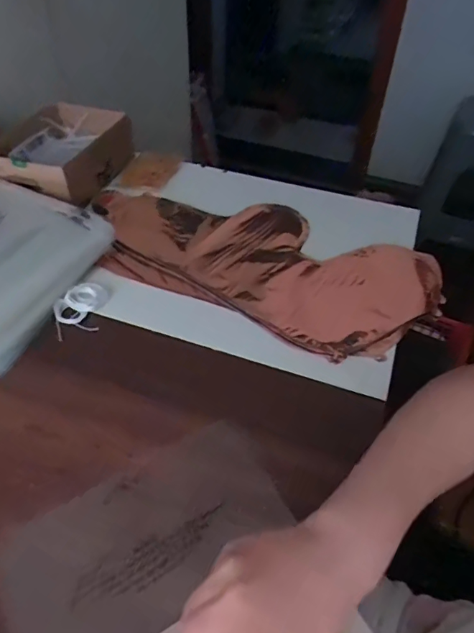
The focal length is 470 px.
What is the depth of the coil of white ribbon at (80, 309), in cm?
50.2
